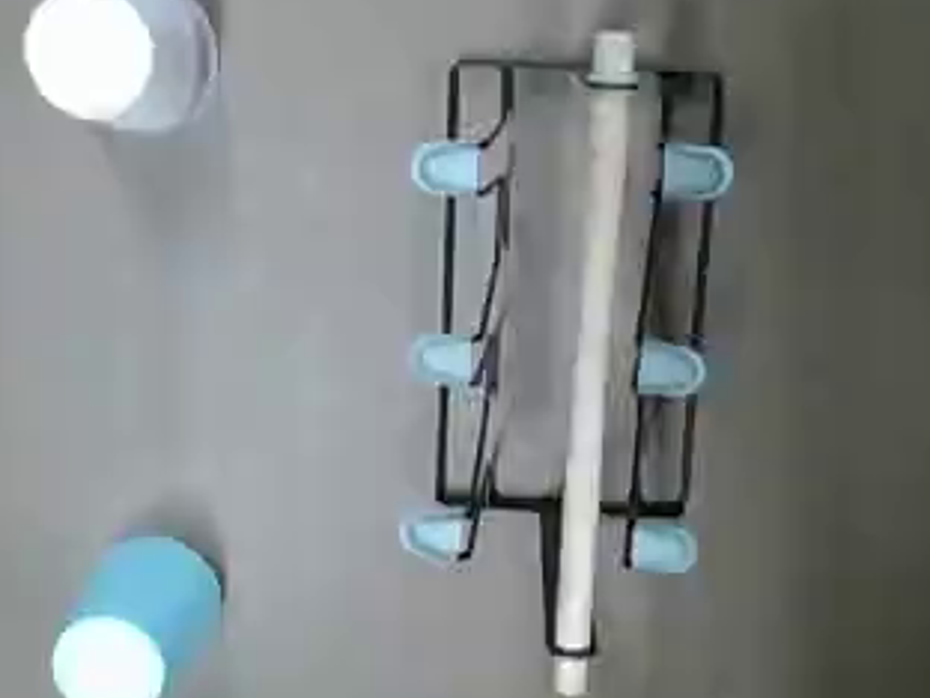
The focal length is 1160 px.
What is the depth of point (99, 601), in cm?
57.1
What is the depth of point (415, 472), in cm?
61.9
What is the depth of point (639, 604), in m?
0.625
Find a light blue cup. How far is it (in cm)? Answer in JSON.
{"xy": [144, 618], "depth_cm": 56.4}
